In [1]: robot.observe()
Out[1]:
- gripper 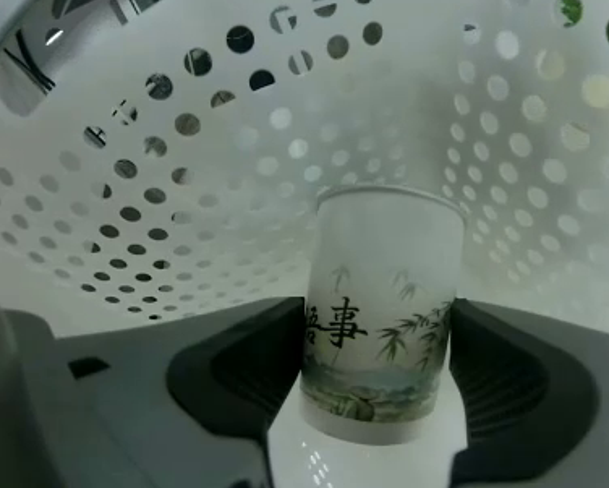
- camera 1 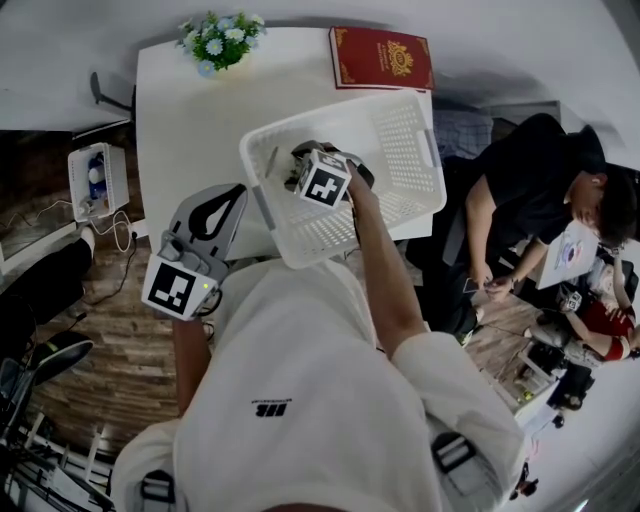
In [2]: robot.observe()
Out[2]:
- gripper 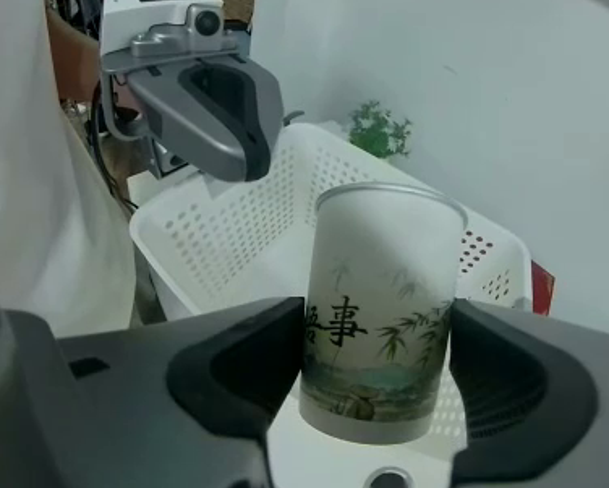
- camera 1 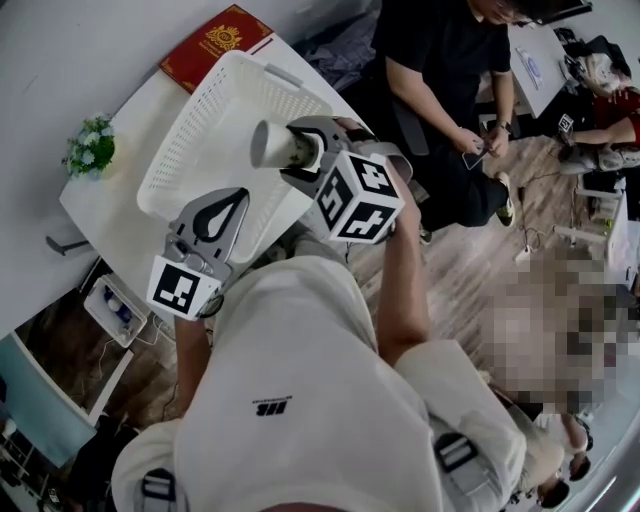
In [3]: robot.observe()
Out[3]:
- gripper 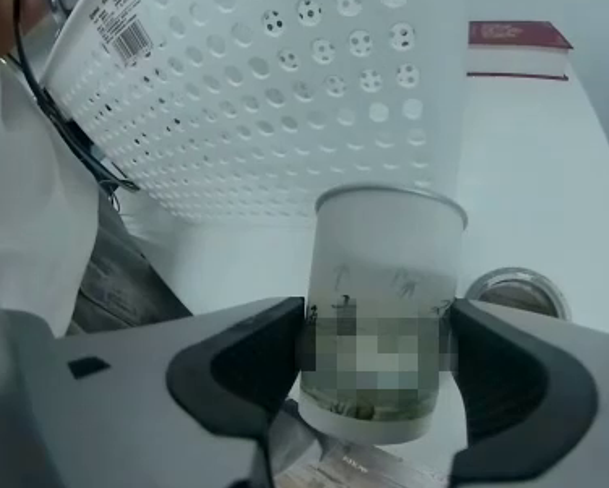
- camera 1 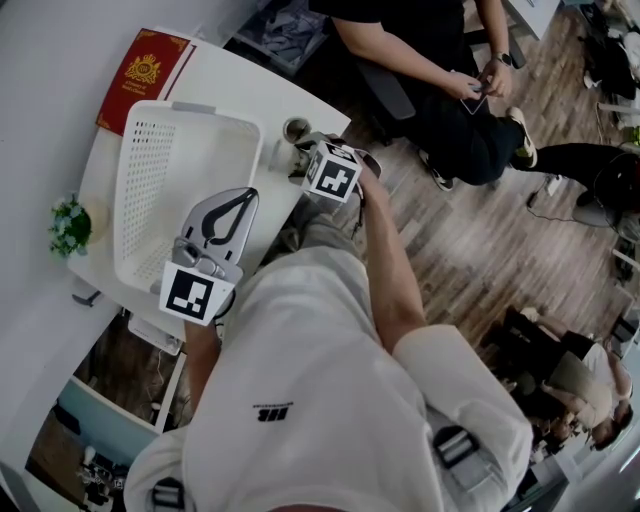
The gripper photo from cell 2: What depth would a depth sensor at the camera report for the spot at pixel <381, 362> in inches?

3.0

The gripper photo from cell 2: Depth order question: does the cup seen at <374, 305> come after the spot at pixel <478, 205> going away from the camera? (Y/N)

N

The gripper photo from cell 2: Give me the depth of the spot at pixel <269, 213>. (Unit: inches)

15.5

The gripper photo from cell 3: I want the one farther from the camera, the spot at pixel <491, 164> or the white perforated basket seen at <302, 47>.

spot at pixel <491, 164>

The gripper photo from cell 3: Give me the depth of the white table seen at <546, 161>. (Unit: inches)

5.9

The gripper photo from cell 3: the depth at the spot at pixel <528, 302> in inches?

4.7

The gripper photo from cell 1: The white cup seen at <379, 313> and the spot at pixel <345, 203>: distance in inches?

1.5

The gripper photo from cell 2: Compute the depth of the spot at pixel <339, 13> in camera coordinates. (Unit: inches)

25.6

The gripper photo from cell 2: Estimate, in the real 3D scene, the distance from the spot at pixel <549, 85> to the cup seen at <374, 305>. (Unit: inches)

23.0

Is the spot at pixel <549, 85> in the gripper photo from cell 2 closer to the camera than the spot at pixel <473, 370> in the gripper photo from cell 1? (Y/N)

N

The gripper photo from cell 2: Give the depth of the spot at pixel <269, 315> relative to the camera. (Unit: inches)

3.3

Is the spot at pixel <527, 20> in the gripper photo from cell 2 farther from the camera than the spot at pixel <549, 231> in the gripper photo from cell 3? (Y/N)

Y

